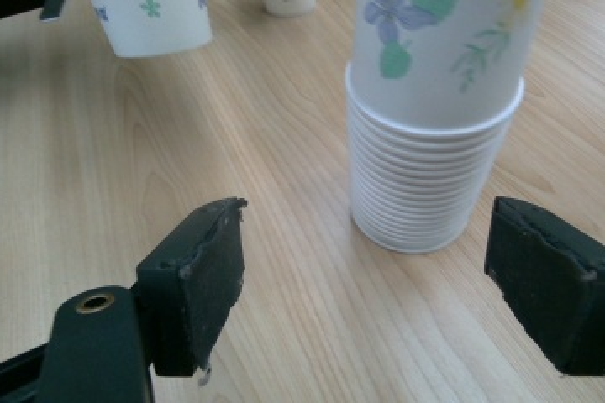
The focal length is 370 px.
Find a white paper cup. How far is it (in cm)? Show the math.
Location: (152, 27)
Edge pixels: (105, 28), (209, 28)
Span in pixels = 209 - 105 = 104 px
Real span ≈ 4.9 cm
Depth = focal length · real span / span in pixels = 370 · 4.9 / 104 = 17.4 cm
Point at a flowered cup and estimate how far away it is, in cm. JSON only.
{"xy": [441, 49], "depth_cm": 11.1}
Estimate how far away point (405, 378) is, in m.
0.172
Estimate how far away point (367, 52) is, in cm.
12.7
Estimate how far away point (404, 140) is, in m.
0.139
